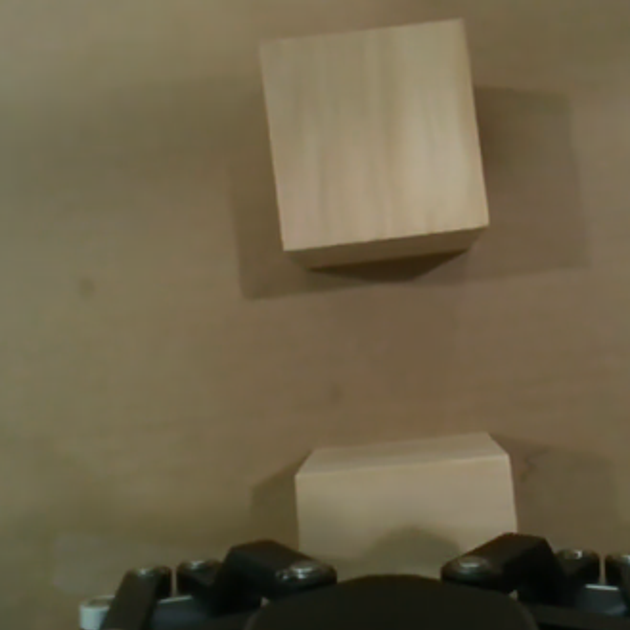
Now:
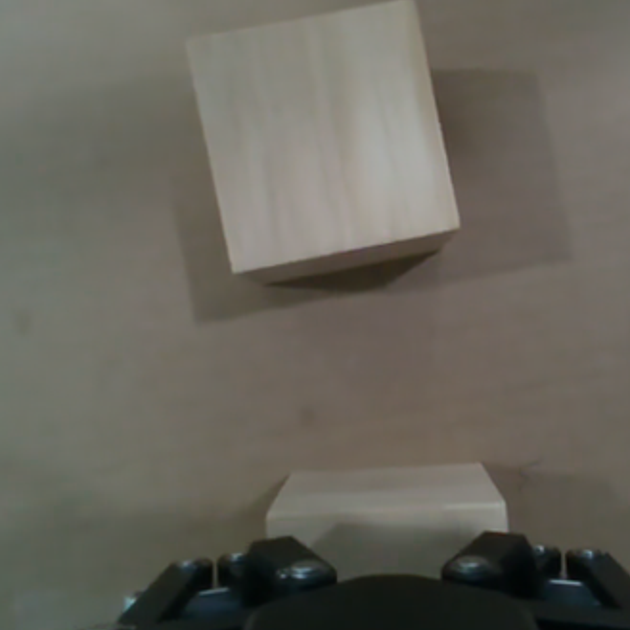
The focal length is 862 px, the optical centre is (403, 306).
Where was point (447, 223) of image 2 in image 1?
[477, 220]
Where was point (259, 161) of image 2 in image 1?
[315, 154]
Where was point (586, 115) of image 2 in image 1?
[612, 138]
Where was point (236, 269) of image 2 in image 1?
[287, 247]
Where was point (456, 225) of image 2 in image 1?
[486, 223]
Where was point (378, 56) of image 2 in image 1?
[427, 69]
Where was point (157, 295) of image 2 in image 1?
[209, 273]
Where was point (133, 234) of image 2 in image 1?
[191, 216]
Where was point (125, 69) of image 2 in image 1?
[196, 67]
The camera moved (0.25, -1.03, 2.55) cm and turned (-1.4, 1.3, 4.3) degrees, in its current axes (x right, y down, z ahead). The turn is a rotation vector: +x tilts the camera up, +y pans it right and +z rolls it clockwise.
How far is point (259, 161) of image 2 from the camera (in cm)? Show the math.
Same point in image 1: (315, 154)
Lens distortion: small
With the camera's turn undone = (315, 154) rotated by (1.4, -1.3, -4.3) degrees = (283, 140)
Disparity in x = 283 - 259 = 24 px
Pixels from centre = 283 - 403 = -120 px
Depth = (focal length * move right - pixels from centre * move ahead) / disparity = (862 * 0.25 - (-120) * 2.55) / 24 = (215.5 - (-306)) / 24 = 521.5 / 24 = 21.7 cm
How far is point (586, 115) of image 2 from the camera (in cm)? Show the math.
Same point in image 1: (612, 138)
Lens distortion: small
With the camera's turn undone = (612, 138) rotated by (1.4, -1.3, -4.3) degrees = (579, 102)
Disparity in y = 102 - 115 = -13 px
Pixels from centre = 102 - 306 = -204 px
Depth = (focal length * move down - pixels from centre * move ahead) / disparity = (862 * (-1.03) - (-204) * 2.55) / (-13) = (-887.86 - (-520.2)) / (-13) = -367.66 / (-13) = 28.3 cm
